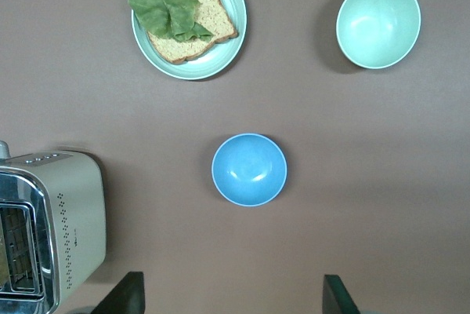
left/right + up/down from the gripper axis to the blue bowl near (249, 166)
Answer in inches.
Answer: Right: 0.1 in / up: 1.7 in
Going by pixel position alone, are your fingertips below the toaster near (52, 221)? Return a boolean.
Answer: True
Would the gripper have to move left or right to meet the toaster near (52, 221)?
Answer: Left
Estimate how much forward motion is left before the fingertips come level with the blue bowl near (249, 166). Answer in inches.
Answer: 17.0 in
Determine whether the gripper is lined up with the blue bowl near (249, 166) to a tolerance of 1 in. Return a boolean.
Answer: False
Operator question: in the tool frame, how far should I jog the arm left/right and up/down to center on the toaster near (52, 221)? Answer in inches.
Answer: Left: 11.4 in / down: 1.2 in
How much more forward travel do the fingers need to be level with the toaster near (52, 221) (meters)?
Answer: 0.285 m
